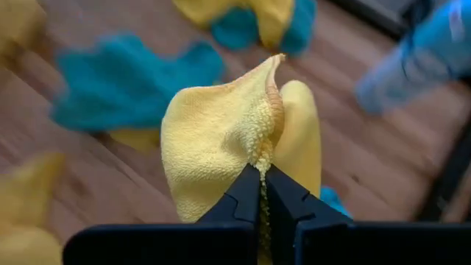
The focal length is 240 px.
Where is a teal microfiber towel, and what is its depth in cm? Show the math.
Location: (125, 82)
Edge pixels: (67, 85), (221, 76)
Apparent span = √((221 − 67)² + (85 − 76)²) = 154 px
Actual span ≈ 21.2 cm
Distance from the camera = focal length × actual span ÷ apparent span = 240 × 21.2 ÷ 154 = 33.0 cm
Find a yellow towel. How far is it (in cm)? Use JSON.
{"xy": [30, 246], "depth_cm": 29.5}
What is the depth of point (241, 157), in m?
0.11
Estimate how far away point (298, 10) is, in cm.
37.1
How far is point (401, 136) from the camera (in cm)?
35.5
